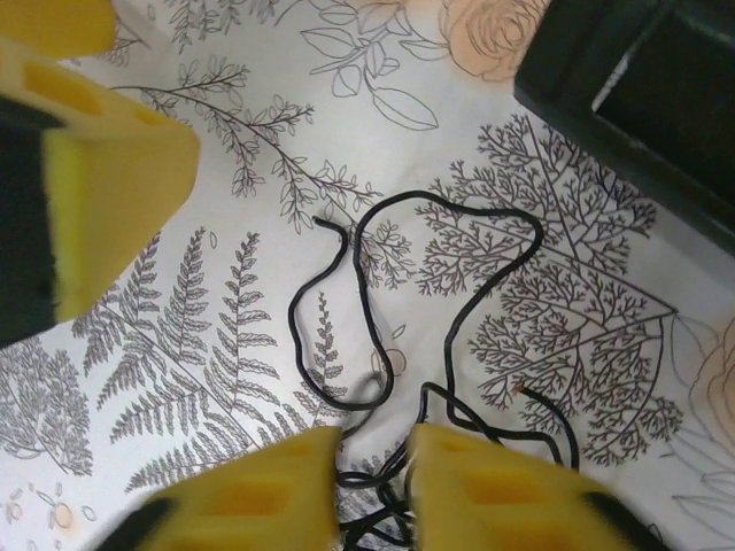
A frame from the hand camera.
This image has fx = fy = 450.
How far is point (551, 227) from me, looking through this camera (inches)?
4.2in
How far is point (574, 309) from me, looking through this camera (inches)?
4.2in
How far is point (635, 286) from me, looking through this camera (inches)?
4.0in
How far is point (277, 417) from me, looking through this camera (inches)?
5.3in
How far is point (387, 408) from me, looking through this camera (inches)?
4.8in
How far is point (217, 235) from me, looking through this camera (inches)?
5.5in
